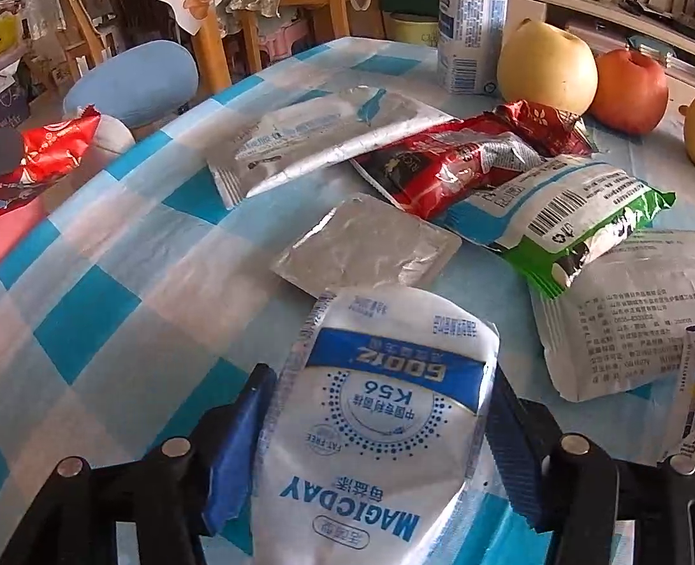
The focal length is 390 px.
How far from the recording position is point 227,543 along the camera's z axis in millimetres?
104

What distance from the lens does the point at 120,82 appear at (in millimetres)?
491

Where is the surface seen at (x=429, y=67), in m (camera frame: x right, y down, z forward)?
(0.077, -0.209, 0.334)

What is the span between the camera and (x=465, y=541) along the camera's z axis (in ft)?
0.33

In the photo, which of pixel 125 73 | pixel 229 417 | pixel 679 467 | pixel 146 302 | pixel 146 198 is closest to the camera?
pixel 679 467

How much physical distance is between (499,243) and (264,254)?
0.11 metres

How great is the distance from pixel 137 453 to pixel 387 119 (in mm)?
210

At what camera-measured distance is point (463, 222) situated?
17.6cm

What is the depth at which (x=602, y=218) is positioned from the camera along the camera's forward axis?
0.14 metres

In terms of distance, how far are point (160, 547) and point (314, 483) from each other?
4.1 cm

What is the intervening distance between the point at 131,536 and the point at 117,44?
182.0 cm

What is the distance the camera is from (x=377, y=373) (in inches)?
3.76

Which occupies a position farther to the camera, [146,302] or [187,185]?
[187,185]

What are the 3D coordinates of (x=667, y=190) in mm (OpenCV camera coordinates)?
(221, -63, 199)

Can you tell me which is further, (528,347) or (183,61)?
(183,61)

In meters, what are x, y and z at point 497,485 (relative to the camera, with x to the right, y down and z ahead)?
(0.048, 0.068, 0.110)

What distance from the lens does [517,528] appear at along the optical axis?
9.9 centimetres

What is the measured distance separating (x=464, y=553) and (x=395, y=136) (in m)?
0.20

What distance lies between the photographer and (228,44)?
52.48 inches

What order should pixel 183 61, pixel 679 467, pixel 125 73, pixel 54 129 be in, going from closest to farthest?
pixel 679 467, pixel 54 129, pixel 125 73, pixel 183 61

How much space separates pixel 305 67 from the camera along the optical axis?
346mm

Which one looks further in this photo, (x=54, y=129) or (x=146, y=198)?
(x=146, y=198)

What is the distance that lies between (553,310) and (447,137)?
0.12 metres
